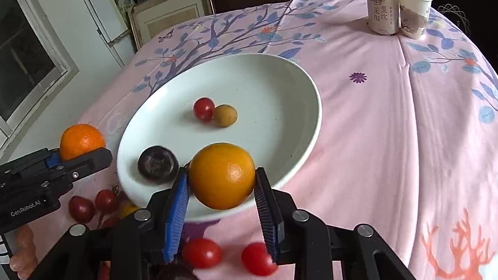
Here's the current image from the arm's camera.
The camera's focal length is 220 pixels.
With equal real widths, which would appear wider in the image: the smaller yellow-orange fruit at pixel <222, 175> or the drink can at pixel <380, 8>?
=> The smaller yellow-orange fruit.
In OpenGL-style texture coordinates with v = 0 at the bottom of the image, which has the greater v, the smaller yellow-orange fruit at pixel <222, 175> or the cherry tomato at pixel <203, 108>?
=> The cherry tomato.
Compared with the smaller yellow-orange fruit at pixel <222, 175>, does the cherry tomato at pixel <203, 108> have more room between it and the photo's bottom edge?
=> Yes.
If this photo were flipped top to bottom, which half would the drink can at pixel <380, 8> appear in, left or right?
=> Right.
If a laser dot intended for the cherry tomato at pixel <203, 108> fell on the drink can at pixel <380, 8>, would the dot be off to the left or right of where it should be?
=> Right.
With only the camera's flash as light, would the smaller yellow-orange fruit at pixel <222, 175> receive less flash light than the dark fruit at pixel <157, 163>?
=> No.
